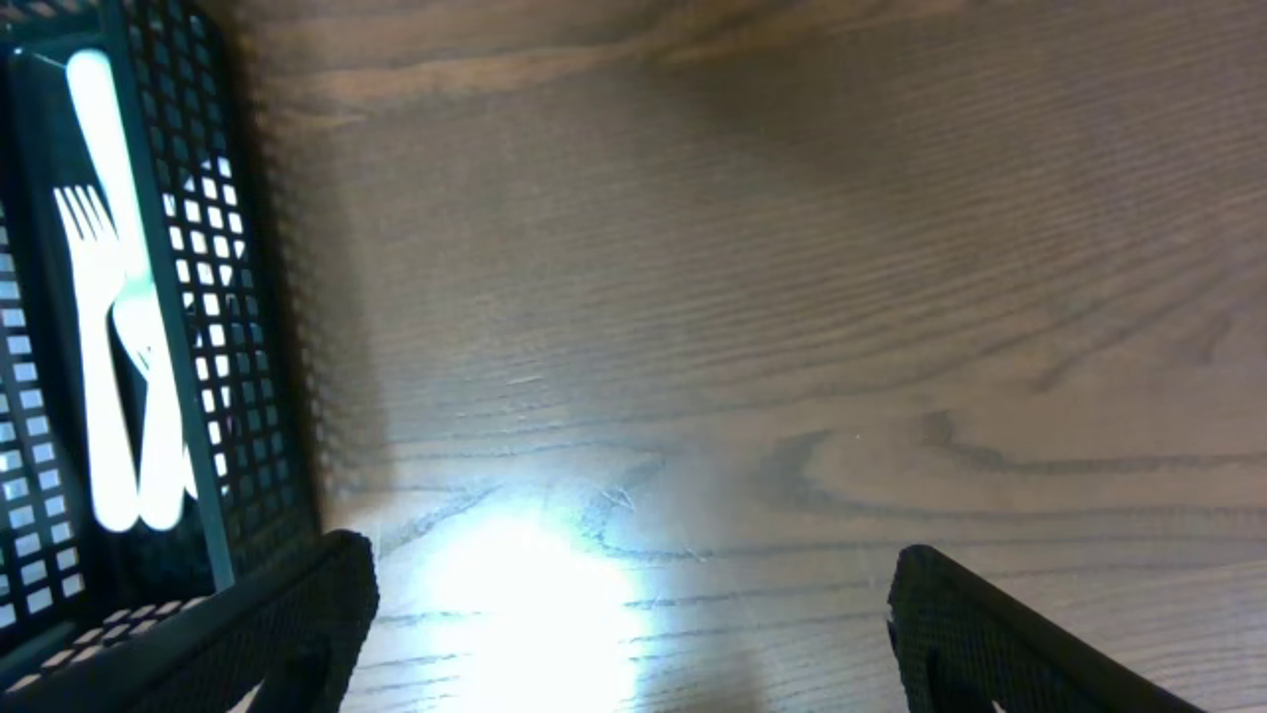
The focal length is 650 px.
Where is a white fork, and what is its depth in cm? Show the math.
Position in the image: (90, 234)
Endpoints: (83, 189), (125, 529)
Size in the image = √((125 - 83)² + (529 - 189)²) = 343 px
Real size ≈ 15.7 cm
Distance from the camera = focal length · real size / size in the image = 650 · 15.7 / 343 = 29.8 cm
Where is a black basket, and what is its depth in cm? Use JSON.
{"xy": [86, 573], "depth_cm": 29.4}
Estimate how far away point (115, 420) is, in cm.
29.3
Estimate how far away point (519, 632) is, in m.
0.312
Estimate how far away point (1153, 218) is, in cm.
29.2
